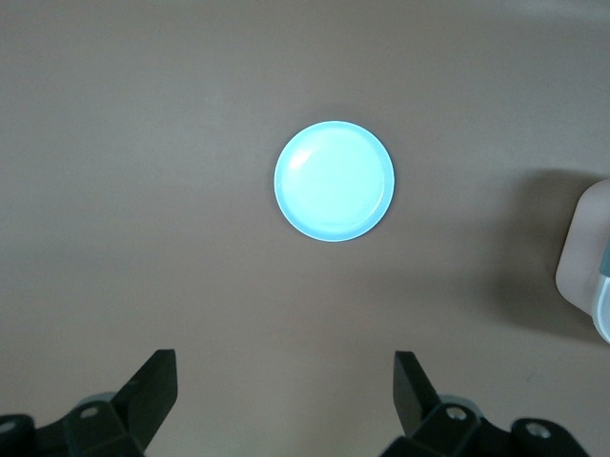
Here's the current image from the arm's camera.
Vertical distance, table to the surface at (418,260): 0 cm
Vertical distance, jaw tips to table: 44 cm
